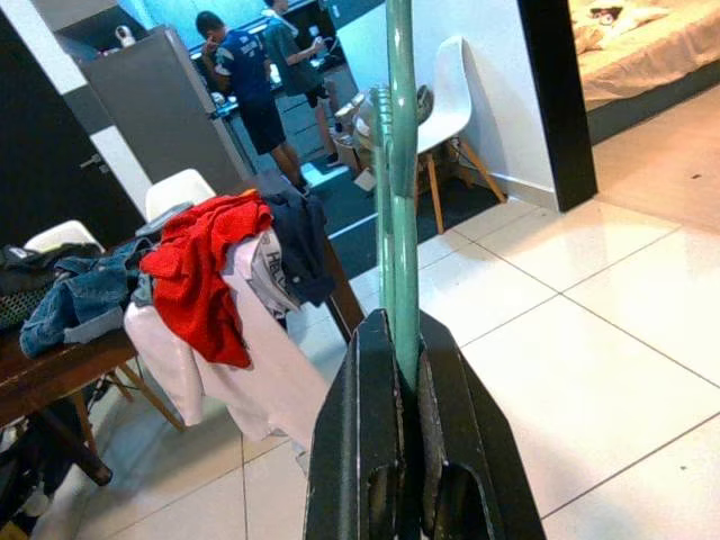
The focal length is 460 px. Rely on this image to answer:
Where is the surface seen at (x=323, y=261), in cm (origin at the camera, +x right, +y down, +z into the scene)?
(-6.0, -1.2, 73.4)

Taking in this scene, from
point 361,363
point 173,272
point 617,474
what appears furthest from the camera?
point 617,474

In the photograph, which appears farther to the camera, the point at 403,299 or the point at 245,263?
the point at 245,263

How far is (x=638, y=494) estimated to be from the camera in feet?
2.685

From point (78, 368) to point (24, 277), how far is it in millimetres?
330

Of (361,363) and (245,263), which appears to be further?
(245,263)

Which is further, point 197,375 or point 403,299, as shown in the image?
point 197,375

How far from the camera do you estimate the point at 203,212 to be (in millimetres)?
783

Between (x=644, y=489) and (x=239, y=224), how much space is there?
847 millimetres

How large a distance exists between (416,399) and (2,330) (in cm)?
111.3

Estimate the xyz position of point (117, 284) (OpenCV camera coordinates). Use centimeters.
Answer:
(-41.6, 2.5, 77.4)

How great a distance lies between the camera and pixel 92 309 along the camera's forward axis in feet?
2.404

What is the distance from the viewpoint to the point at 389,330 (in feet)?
0.283

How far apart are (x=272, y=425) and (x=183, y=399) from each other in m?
0.145

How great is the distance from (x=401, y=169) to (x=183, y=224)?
2.549ft

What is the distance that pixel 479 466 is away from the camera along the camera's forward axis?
0.210 ft

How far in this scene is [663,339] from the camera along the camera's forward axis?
1.065 m

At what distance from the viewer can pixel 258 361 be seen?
70.0 cm

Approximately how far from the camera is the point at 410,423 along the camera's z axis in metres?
0.079

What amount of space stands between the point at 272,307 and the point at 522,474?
2.110 ft

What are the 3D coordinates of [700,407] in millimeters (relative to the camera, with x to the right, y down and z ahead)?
(676, 274, 905)

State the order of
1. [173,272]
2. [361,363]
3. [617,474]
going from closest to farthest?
[361,363], [173,272], [617,474]

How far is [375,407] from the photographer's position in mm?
71
